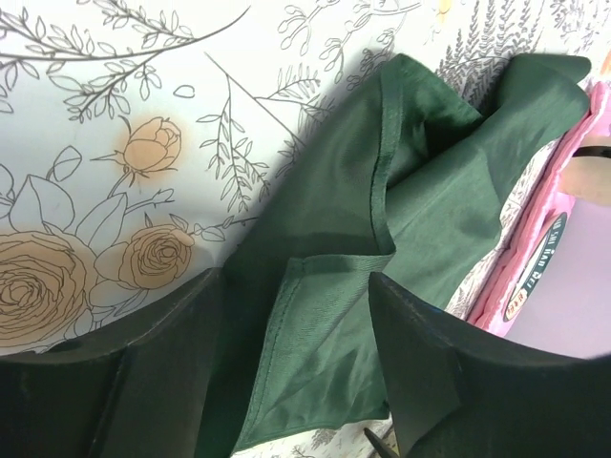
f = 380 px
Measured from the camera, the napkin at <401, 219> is 19.7 centimeters away.
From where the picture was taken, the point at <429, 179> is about 20.6 centimeters away.
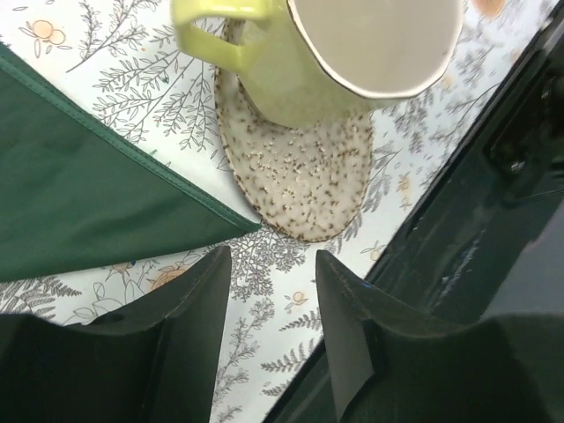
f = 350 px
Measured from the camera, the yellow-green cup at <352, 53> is 17.3 centimeters away.
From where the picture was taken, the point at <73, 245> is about 20.1 centimeters away.
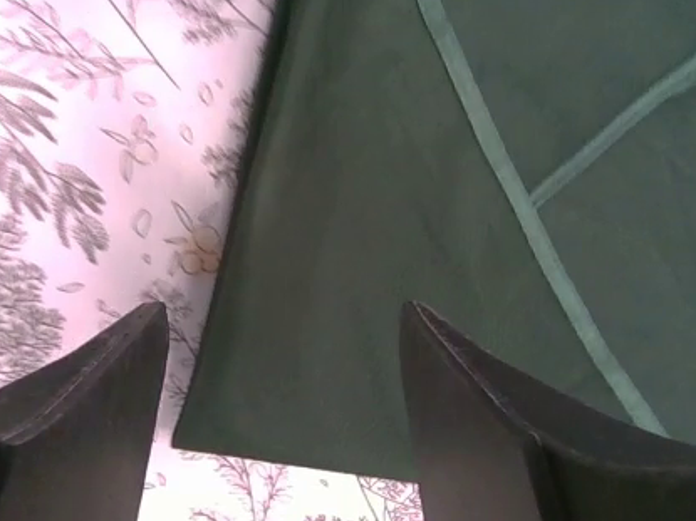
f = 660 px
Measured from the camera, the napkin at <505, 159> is 25.7 centimeters away.
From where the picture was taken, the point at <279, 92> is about 22.9 centimeters away.
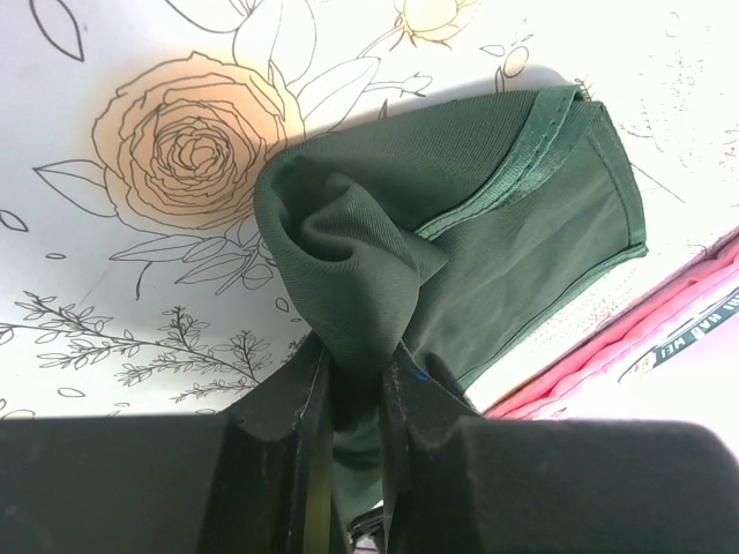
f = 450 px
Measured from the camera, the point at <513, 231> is 16.2 centimeters away.
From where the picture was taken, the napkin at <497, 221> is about 15.2 centimeters away.
